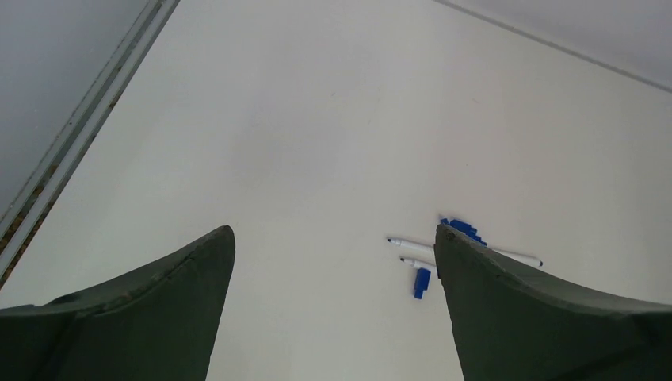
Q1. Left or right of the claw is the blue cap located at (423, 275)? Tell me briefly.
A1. Relative to the gripper, the blue cap located at (423, 275) is on the right.

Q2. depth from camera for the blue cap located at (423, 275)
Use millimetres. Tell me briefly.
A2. The blue cap located at (423, 275) is at a depth of 393 millimeters.

